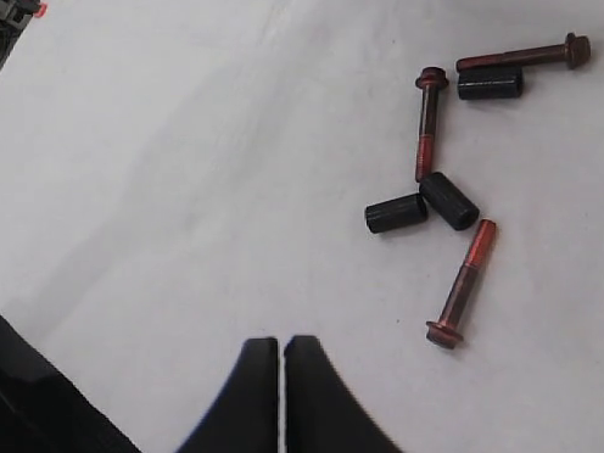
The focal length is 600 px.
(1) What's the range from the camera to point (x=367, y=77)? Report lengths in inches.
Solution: 16.6 in.
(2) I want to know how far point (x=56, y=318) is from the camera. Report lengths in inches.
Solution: 20.3 in.
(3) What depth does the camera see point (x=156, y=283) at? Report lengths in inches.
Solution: 18.4 in.
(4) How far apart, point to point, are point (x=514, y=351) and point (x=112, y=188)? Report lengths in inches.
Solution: 14.3 in.
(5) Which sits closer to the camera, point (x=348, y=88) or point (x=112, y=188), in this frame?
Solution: Point (x=348, y=88).
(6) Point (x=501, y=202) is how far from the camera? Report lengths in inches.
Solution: 13.6 in.
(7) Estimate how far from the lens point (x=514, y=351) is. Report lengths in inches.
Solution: 12.6 in.
